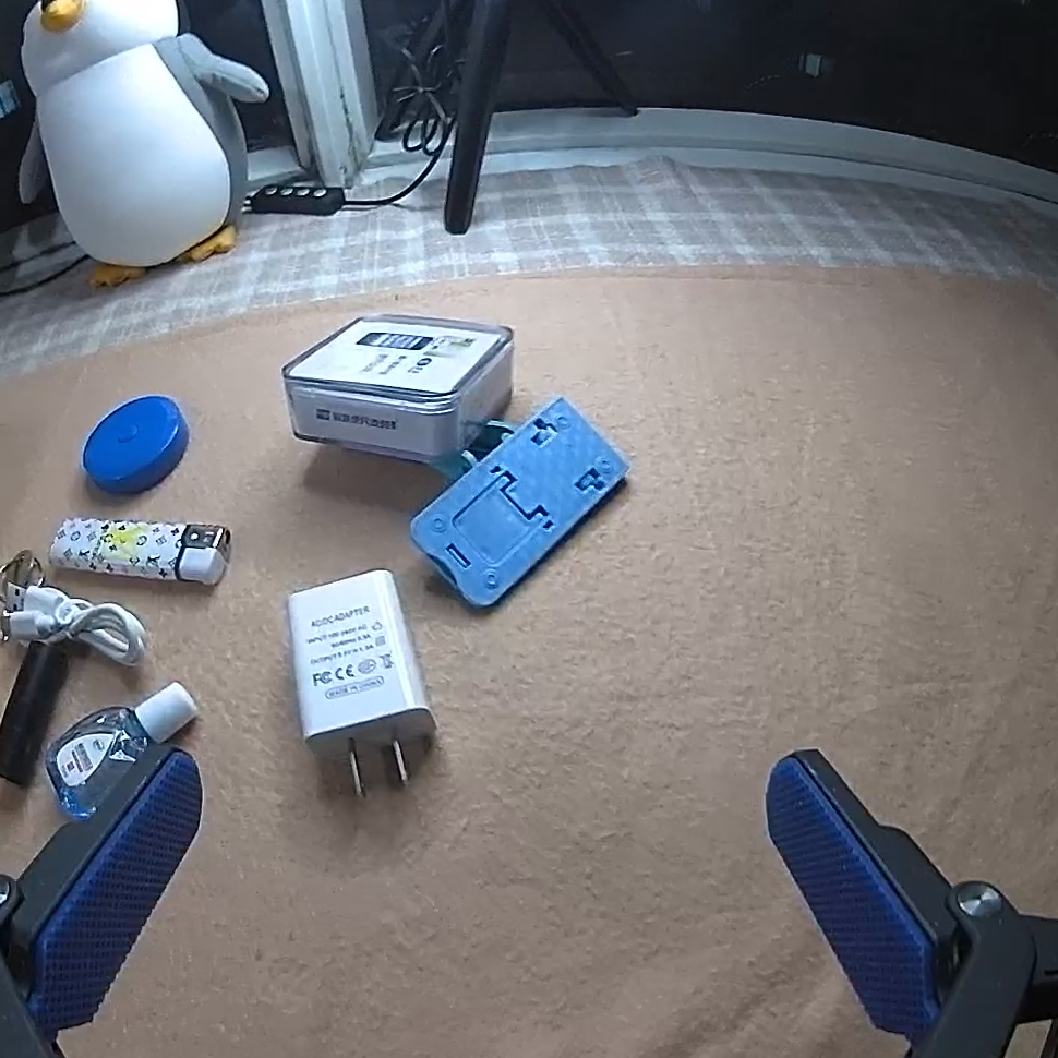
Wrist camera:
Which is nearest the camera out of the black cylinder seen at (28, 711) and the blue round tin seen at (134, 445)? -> black cylinder
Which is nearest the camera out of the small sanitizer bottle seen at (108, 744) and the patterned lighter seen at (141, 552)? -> small sanitizer bottle
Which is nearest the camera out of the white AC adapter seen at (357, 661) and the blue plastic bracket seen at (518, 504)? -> white AC adapter
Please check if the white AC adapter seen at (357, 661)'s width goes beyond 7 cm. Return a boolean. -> False
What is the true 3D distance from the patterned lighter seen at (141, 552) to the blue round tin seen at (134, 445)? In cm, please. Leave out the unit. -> 5.8
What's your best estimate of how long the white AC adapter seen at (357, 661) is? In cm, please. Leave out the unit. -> 5.1
